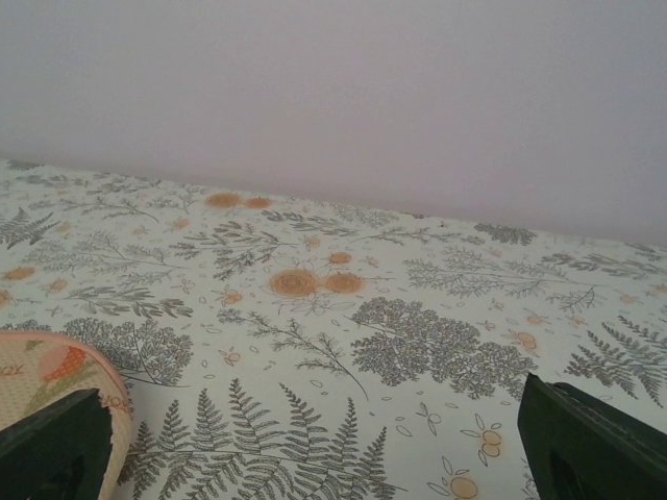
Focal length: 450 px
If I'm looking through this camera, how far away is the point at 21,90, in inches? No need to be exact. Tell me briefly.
The distance between the lens and the point at 21,90 is 21 in.

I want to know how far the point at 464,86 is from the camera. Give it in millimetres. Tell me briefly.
The range from the camera to the point at 464,86 is 418 mm.

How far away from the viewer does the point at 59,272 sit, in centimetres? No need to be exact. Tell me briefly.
The point at 59,272 sits 37 cm from the camera.

